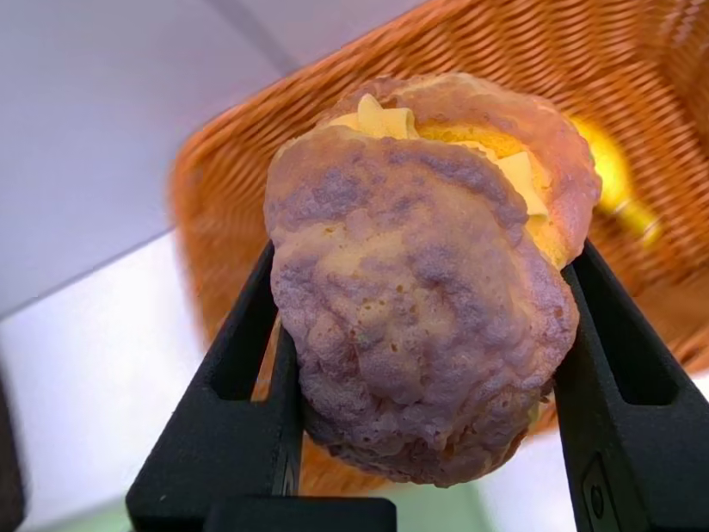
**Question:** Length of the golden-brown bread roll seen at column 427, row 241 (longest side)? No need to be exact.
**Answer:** Roughly 8 cm

